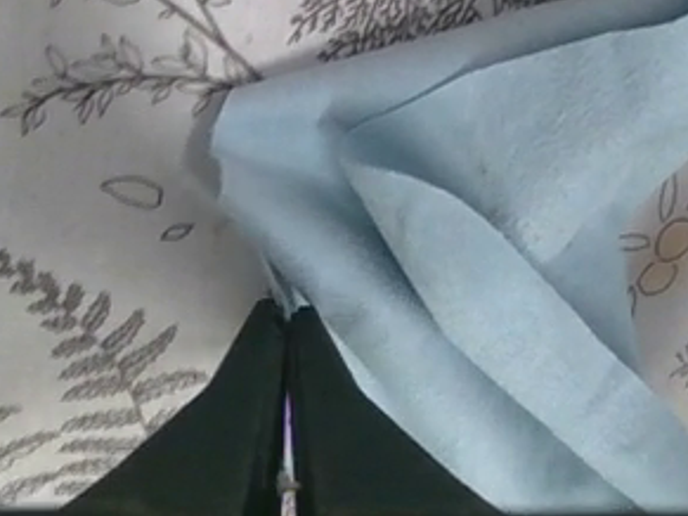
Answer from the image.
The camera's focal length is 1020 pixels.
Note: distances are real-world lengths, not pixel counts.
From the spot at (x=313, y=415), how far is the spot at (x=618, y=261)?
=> roughly 79 millimetres
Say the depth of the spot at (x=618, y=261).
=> roughly 164 millimetres
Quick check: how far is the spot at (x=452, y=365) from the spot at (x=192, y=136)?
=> roughly 53 millimetres
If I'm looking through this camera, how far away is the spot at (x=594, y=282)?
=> roughly 162 millimetres
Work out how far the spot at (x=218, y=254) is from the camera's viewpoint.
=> roughly 142 millimetres
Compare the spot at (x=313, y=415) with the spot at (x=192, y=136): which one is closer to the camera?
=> the spot at (x=313, y=415)
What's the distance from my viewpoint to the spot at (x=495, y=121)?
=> roughly 138 millimetres
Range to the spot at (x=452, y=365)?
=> roughly 153 millimetres
